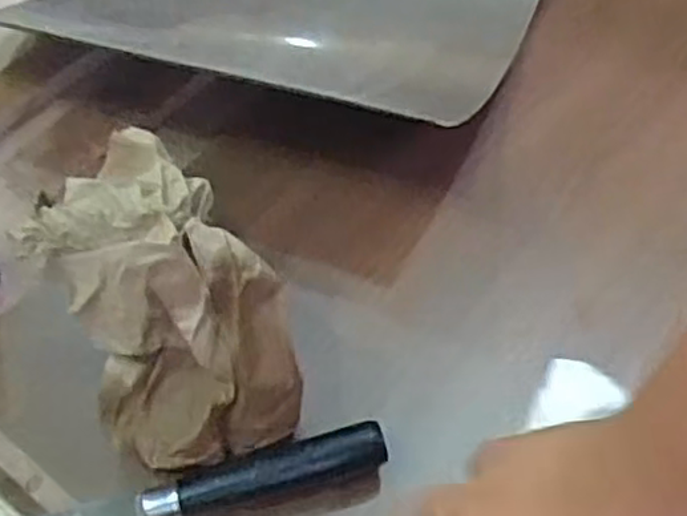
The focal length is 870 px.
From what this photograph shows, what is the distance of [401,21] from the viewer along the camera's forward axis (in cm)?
71.0

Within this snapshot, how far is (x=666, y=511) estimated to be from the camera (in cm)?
30.3

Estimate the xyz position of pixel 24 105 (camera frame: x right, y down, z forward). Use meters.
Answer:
(-0.244, -0.117, 0.678)

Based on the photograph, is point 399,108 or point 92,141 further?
point 92,141

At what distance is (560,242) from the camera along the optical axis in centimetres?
57.3

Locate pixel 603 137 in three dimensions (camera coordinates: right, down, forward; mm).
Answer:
(190, -88, 625)

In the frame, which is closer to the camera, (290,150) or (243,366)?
(243,366)

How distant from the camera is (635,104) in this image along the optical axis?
0.641 meters

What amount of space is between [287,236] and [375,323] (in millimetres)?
85

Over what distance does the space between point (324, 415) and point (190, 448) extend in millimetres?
97

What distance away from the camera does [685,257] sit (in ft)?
1.821

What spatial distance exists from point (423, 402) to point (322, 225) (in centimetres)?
13.8

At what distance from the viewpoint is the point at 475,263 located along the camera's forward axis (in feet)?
1.850

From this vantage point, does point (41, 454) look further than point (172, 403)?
Yes

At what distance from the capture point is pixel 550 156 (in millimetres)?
616

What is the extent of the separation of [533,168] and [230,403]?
0.289 metres

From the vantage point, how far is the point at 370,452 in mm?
461

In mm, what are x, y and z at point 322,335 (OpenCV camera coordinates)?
(-13, 48, 534)

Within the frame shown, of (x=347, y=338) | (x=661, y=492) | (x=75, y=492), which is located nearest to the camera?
(x=661, y=492)

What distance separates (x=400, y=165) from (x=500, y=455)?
27.9 cm

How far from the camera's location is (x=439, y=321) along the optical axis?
544 millimetres

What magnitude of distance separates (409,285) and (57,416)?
226 millimetres

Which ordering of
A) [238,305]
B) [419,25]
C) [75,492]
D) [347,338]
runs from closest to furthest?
[238,305]
[75,492]
[347,338]
[419,25]
